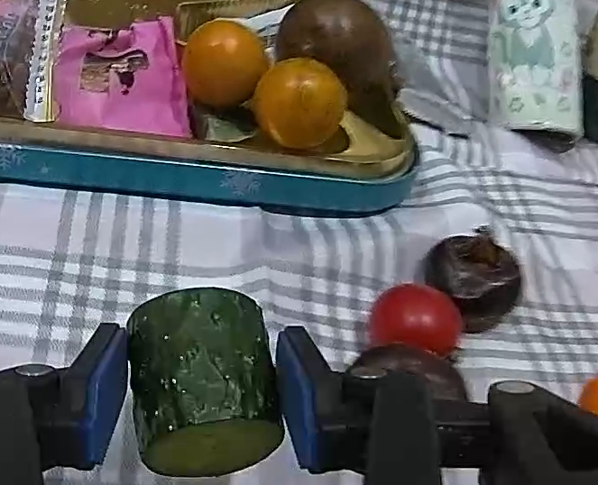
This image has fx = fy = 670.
[request] What depth would a depth sensor at the camera report for the spot at (317, 225)? Tell me briefly.
[reply] It's roughly 0.298 metres from the lens.
[request] How far away from the viewer does the spot at (223, 385) sit? Tell me briefly.
[reply] It's about 0.135 metres away.
[request] Assess if the spot at (267, 15) is at a larger distance from the camera than the spot at (116, 448). Return a boolean.
[reply] True
[request] Could you check which is nearer to the camera, the spot at (567, 374) or the spot at (596, 304)? Tell me briefly.
[reply] Pretty sure it's the spot at (567, 374).
[request] I'd like the distance from the camera to the spot at (180, 150). Tell me briefly.
[reply] About 0.272 metres.
